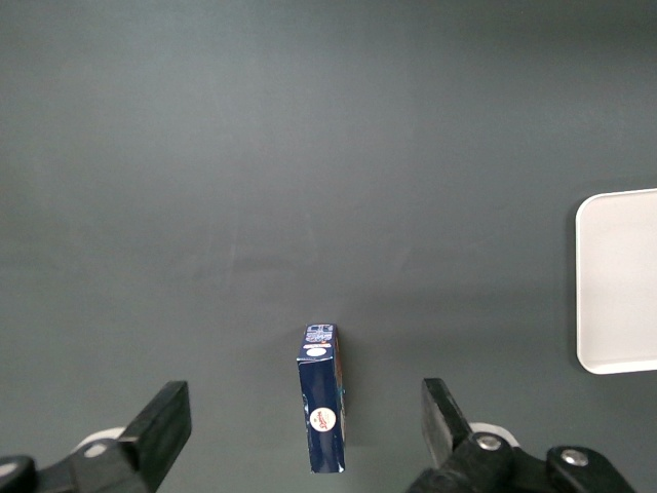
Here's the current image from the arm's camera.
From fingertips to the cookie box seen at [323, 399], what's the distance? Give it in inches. I'd put it at 13.6 in.
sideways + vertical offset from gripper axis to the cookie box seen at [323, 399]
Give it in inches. Shift 0.2 in to the right and 7.0 in down.
